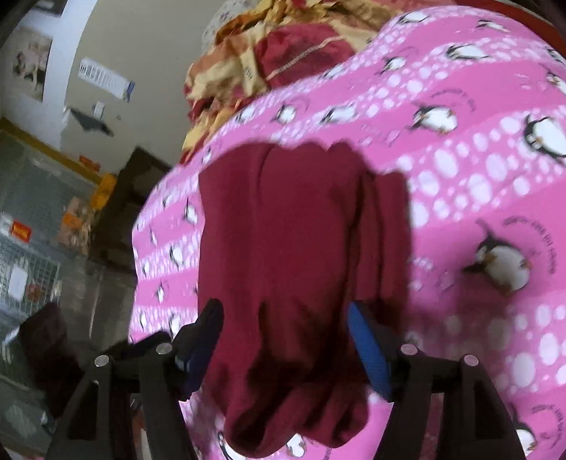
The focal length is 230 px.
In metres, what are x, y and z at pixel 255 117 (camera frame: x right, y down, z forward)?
(-0.052, -0.211, 0.395)

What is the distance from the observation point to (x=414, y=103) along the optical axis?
181mm

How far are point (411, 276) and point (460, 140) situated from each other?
121 millimetres

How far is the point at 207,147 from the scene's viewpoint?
1.550ft

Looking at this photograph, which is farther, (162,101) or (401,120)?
(162,101)

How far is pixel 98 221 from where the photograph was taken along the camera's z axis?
4.204 feet

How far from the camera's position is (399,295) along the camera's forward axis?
0.486 ft

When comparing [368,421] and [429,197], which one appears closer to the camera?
[368,421]

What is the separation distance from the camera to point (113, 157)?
167.1cm

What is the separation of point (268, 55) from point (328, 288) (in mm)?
676

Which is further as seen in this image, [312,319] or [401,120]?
[401,120]

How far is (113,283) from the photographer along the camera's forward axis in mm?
2004

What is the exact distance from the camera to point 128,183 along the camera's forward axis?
1.512 metres

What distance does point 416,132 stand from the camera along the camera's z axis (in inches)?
6.72

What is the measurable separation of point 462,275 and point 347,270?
0.090 metres

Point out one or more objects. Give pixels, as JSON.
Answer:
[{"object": "maroon garment", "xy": [289, 265]}]

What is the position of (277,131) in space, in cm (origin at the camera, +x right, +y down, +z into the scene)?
(-0.9, -15.2, 33.3)

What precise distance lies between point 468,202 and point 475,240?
3.0 cm
